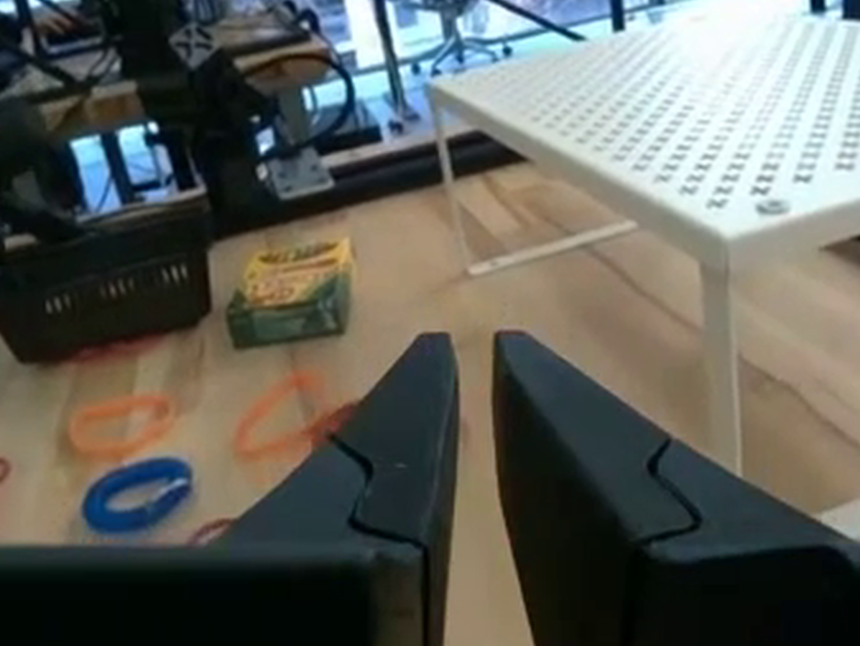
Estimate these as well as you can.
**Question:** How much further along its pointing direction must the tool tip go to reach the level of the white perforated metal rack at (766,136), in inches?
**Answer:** 8.1

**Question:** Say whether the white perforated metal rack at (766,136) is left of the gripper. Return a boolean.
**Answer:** False

